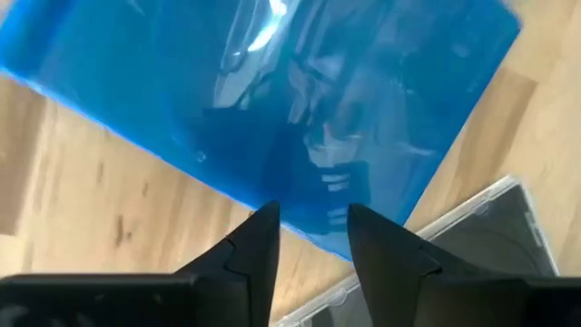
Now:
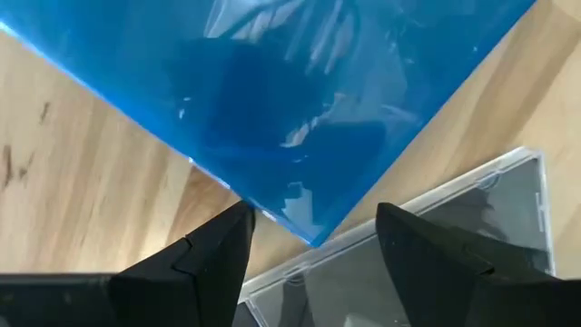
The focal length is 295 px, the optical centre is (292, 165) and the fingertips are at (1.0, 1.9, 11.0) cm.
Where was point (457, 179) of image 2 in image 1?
[458, 208]
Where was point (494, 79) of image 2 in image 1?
[472, 130]
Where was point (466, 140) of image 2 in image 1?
[458, 177]
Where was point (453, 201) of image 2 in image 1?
[456, 226]
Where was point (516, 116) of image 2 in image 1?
[496, 153]
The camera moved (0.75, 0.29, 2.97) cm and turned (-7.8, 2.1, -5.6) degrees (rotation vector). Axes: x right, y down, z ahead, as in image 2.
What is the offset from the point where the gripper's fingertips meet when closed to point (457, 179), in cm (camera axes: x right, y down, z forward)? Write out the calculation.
Match in image 1: (458, 208)
Lens distortion: small
With the camera's turn undone = (458, 208) rotated by (7.8, -2.1, 5.6) degrees = (439, 182)
Shift in x = 439 - 457 = -18 px
Pixels from centre = 439 - 292 = 147 px
Depth = (focal length * move right - pixels from centre * move ahead) / shift = (295 * 0.75 - 147 * 2.97) / (-18) = (221.25 - 436.59) / (-18) = -215.34 / (-18) = 12.0 cm
Right of the camera = (x - centre x) * depth / focal length = (457 - 292) * 12.0 / 295 = 6.7 cm
Down from the camera = (y - centre y) * depth / focal length = (179 - 165) * 12.0 / 295 = 0.6 cm
From the fingertips = (right, down, depth) - fingertips = (6.7, 0.6, 12.0) - (1.0, 1.9, 11.0) = (5.7, -1.3, 1.0) cm
Between the fingers? no
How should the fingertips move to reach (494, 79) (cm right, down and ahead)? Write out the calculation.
Match in image 1: (472, 130)
Lens distortion: small
With the camera's turn undone = (472, 130) rotated by (7.8, -2.1, 5.6) degrees = (466, 107)
Shift in x = 466 - 494 = -28 px
Pixels from centre = 466 - 292 = 174 px
Depth = (focal length * move right - pixels from centre * move ahead) / shift = (295 * 0.75 - 174 * 2.97) / (-28) = (221.25 - 516.78) / (-28) = -295.53 / (-28) = 10.6 cm
Right of the camera = (x - centre x) * depth / focal length = (494 - 292) * 10.6 / 295 = 7.3 cm
Down from the camera = (y - centre y) * depth / focal length = (79 - 165) * 10.6 / 295 = -3.1 cm
From the fingertips = (right, down, depth) - fingertips = (7.3, -3.1, 10.6) - (1.0, 1.9, 11.0) = (6.3, -5.0, -0.4) cm
Between the fingers? no
